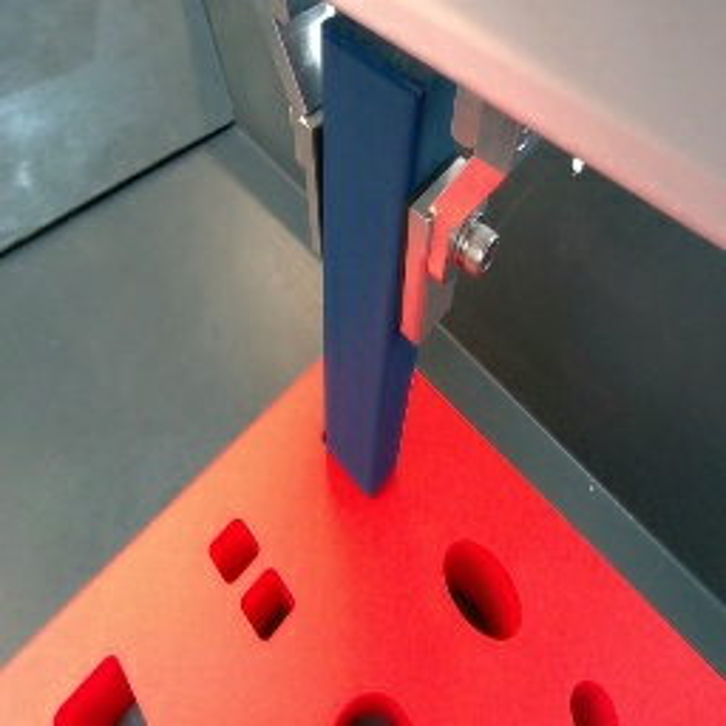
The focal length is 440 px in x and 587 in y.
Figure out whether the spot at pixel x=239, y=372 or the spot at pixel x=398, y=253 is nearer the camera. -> the spot at pixel x=398, y=253
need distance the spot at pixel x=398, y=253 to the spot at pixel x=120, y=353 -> 260 mm
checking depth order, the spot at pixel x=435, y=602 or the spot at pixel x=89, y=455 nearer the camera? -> the spot at pixel x=435, y=602
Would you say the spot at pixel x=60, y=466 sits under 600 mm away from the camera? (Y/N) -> Y
